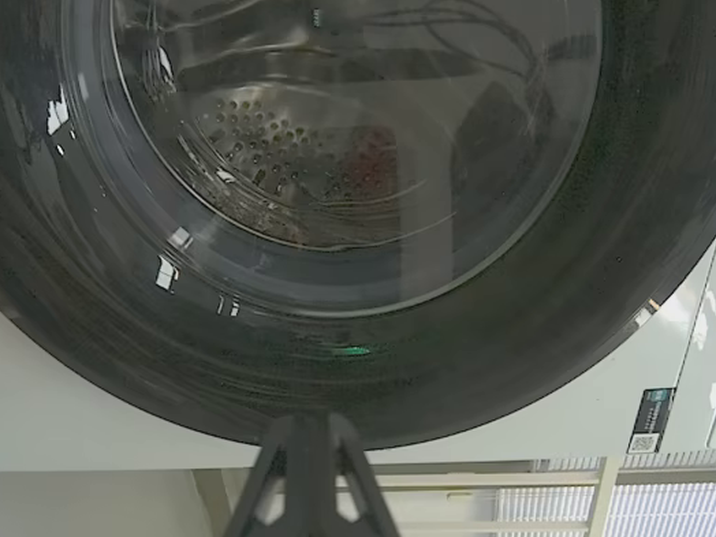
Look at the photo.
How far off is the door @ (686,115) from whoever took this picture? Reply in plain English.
Around 14 in.
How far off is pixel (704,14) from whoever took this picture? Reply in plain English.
Around 14 in.
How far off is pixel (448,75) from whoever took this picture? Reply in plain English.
Around 16 in.
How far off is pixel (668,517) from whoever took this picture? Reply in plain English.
Around 76 in.
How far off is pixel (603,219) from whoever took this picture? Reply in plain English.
Around 16 in.
